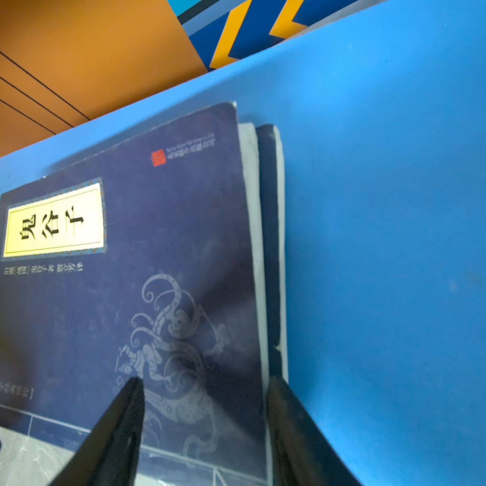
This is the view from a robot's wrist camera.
**Is the robot hand farther left than the yellow label? Return a boolean.**
False

**What's the horizontal direction, as seen in this image, that the navy book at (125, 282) should be moved to line up with the gripper?**
Right

**Which vertical direction in the frame moves the gripper toward the navy book?**
Up

